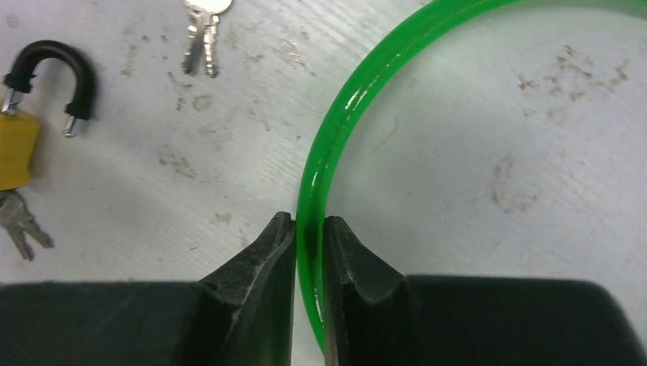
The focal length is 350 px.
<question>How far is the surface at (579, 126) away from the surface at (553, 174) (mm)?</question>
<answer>21 mm</answer>
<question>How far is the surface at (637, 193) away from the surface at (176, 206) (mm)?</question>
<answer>203 mm</answer>
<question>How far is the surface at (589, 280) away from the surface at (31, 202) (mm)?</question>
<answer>279 mm</answer>
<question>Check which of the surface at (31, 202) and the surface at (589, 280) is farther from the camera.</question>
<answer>the surface at (31, 202)</answer>
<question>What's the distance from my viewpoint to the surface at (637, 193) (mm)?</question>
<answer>144 mm</answer>
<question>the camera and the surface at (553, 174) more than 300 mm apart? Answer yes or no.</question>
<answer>no</answer>
